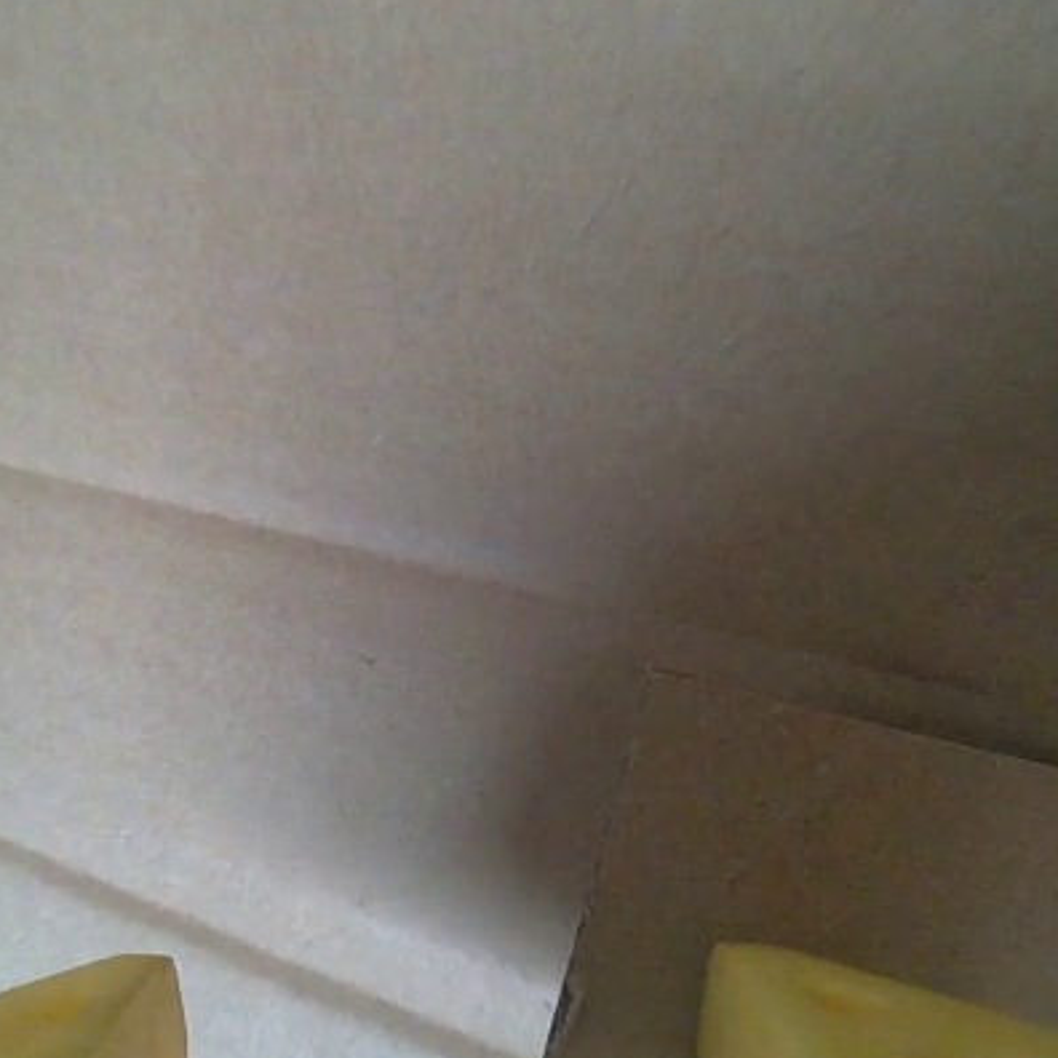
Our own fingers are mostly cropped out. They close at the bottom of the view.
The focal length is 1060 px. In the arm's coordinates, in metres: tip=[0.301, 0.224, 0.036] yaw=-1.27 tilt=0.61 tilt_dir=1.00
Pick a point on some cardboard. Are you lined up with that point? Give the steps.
Cardboard: at (963, 872)
Going straight down, the gripper lands at: (533, 928)
Offset right in the image ≈ 0.042 m
Offset up in the image ≈ 0.010 m
Image right, in the arm's axes = (cos(yaw), sin(yaw)) = (cos(-1.27), sin(-1.27)) = (0.296, -0.955)
Image up, in the arm's axes = (-sin(yaw), cos(yaw)) = (0.955, 0.296)
Move = offset right × image right + offset up × image up = 0.042 × (0.296, -0.955) + 0.010 × (0.955, 0.296) = (0.022, -0.037) m
New position = tip + move = (0.301, 0.224) + (0.022, -0.037) = (0.323, 0.187) m
Length of the move = √(0.022² + (-0.037)²) = 0.043 m
Lined up (within 0.02 m)? 0.043 ≥ 0.02, so no
